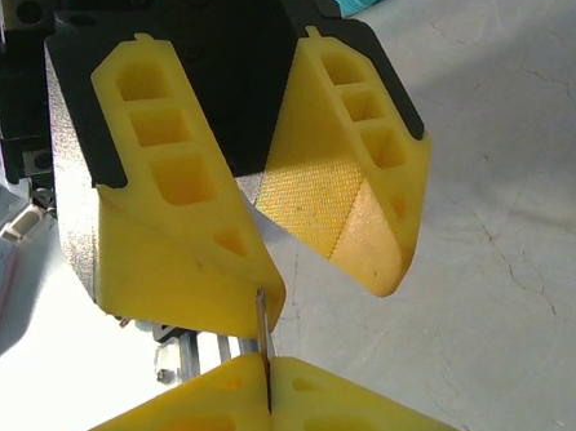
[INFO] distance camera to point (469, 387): 10 in
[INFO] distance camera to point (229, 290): 4 in
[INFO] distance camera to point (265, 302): 4 in
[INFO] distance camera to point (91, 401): 17 in
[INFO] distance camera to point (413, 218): 4 in
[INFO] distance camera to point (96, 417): 17 in
